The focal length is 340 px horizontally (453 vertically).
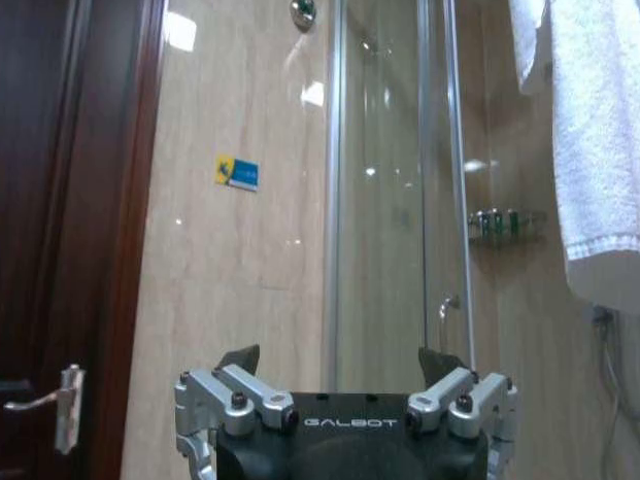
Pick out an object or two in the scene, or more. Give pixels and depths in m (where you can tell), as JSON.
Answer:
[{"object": "dark wooden door", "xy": [49, 241], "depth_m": 0.820}, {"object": "glass shower door", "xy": [385, 200]}]

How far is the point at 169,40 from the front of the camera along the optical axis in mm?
944

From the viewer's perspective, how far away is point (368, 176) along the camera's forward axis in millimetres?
1009

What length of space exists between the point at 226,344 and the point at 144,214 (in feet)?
1.052

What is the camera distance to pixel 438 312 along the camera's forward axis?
2.191 ft

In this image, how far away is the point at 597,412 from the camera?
3.505 feet

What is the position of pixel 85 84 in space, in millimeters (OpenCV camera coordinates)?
(-635, -314, 899)

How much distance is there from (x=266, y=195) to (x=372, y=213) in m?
0.314

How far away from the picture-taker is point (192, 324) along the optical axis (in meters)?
0.850

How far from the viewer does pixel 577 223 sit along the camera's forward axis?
1.424 ft

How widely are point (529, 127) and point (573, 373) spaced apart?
0.743 metres

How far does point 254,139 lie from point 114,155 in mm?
374

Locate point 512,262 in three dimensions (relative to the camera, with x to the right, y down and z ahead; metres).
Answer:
(0.806, 0.070, 1.386)

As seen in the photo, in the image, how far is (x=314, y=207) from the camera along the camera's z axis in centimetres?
105.3

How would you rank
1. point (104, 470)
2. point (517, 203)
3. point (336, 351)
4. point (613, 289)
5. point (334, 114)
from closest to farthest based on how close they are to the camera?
point (613, 289) < point (104, 470) < point (336, 351) < point (334, 114) < point (517, 203)

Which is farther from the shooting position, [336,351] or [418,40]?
[336,351]

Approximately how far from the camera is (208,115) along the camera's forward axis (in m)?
0.957

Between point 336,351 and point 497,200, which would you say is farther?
point 497,200
